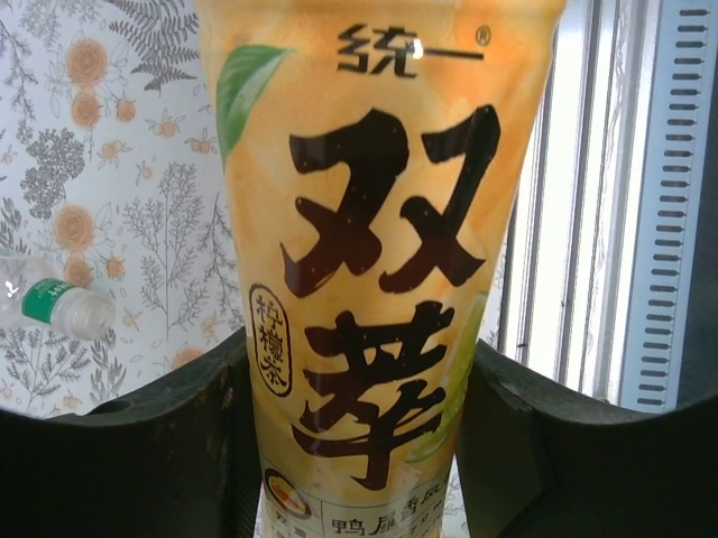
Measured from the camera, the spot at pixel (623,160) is 32.6 cm away.
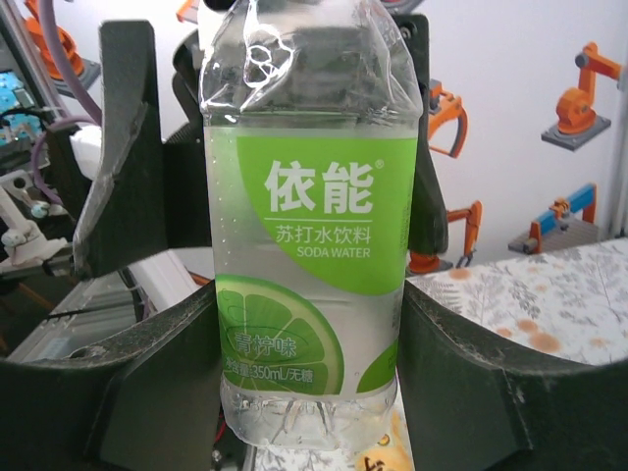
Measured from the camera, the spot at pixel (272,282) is 10.1 cm away.
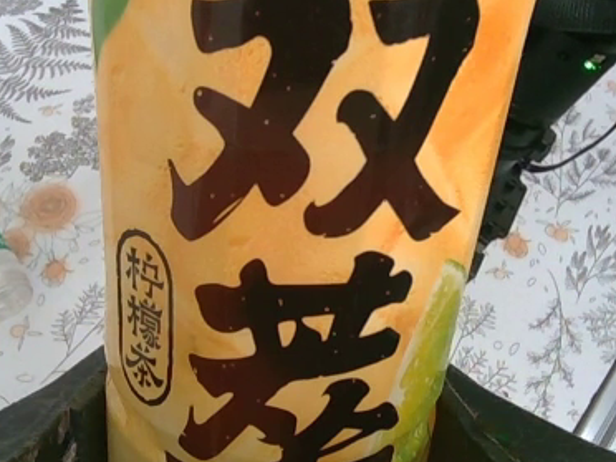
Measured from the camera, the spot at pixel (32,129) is 50.1 cm away.
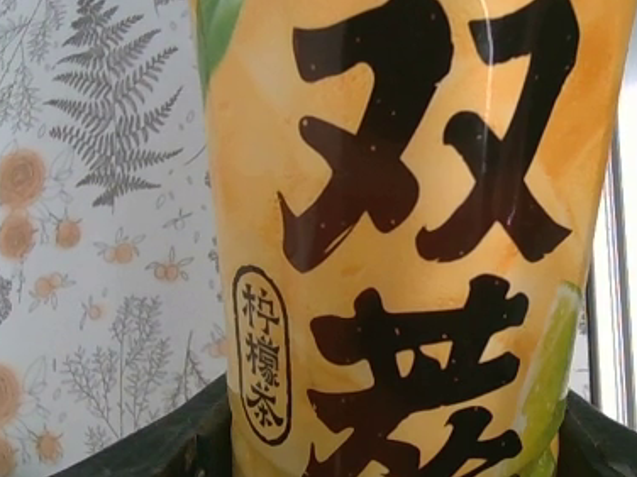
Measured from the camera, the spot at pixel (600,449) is 9.0 cm away.
